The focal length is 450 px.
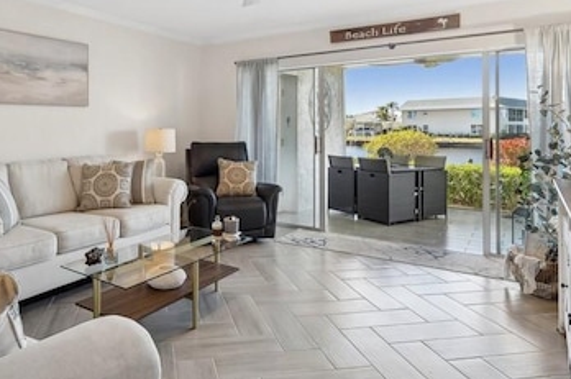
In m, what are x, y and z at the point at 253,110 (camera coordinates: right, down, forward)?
(-0.43, -1.00, 5.55)

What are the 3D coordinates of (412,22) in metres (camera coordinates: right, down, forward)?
(1.24, -1.70, 4.60)

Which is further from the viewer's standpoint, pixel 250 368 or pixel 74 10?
pixel 74 10

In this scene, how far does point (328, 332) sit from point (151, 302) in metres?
1.06

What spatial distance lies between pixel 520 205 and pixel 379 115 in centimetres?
305

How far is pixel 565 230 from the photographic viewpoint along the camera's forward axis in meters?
2.74

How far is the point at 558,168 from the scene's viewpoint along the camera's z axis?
13.3 ft

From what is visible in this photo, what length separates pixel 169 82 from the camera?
17.5 ft

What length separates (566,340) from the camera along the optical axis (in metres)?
2.72

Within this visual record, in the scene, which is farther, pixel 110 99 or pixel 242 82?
pixel 242 82

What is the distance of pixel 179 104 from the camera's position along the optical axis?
5548mm

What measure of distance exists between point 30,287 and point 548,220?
382cm

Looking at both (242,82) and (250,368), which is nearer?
(250,368)

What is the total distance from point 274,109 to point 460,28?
84.1 inches

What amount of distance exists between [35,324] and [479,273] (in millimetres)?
3406

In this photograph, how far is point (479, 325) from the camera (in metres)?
3.06

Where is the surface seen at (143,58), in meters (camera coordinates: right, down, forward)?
(-1.66, -1.53, 4.87)

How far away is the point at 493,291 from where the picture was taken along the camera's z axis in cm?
368

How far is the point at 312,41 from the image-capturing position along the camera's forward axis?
5.16 m

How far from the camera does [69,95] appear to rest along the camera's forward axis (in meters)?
3.97

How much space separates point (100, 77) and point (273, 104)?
2.10 metres

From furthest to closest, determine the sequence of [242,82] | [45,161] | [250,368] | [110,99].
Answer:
[242,82]
[110,99]
[45,161]
[250,368]

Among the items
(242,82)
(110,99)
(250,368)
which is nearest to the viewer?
(250,368)
